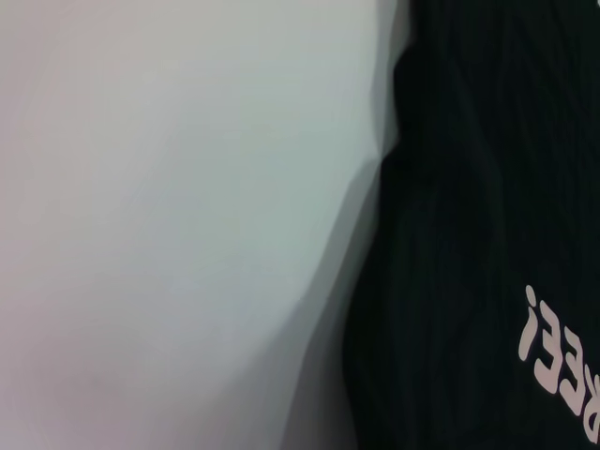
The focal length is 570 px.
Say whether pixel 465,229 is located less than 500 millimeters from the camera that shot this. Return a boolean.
true
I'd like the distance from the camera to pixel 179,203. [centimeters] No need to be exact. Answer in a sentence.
Pixel 179,203 has a depth from the camera of 17 centimeters.
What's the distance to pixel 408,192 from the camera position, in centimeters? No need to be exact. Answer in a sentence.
Pixel 408,192 is at a depth of 25 centimeters.
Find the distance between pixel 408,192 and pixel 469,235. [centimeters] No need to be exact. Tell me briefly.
Straight-line distance, pixel 408,192 to pixel 469,235: 5 centimeters.
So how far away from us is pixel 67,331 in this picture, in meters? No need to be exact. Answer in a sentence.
Pixel 67,331 lies at roughly 0.14 meters from the camera.
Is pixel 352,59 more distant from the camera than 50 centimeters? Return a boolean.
false
